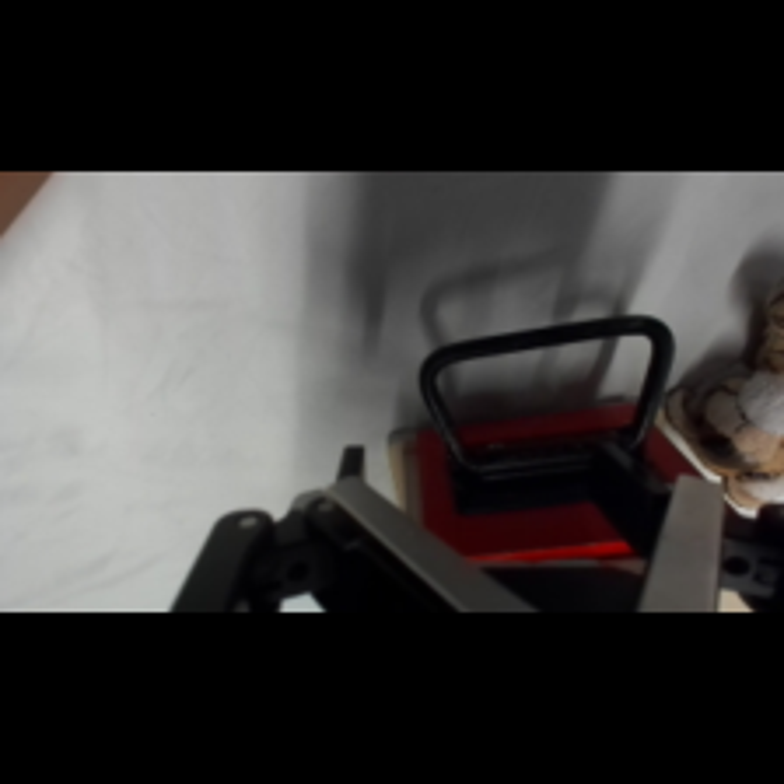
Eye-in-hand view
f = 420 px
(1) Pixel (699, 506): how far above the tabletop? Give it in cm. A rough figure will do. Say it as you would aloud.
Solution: Fourteen centimetres.
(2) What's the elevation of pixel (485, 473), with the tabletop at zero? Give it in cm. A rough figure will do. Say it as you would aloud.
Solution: Six centimetres.
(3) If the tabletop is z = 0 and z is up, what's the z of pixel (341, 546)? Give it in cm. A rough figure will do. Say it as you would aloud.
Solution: Fourteen centimetres.
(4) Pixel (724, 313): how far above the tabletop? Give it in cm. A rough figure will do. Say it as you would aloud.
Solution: Zero centimetres.
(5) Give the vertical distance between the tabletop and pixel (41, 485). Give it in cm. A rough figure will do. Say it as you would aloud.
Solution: Zero centimetres.
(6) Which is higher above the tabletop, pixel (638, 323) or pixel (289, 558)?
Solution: Pixel (289, 558).
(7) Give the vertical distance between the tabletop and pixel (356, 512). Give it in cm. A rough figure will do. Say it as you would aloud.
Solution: Thirteen centimetres.
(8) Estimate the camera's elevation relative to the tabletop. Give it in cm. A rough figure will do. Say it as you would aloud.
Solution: Twenty-one centimetres.
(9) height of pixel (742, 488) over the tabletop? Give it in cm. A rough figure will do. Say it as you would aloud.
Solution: Four centimetres.
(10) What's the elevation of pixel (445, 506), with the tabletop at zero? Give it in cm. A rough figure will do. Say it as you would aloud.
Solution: Seven centimetres.
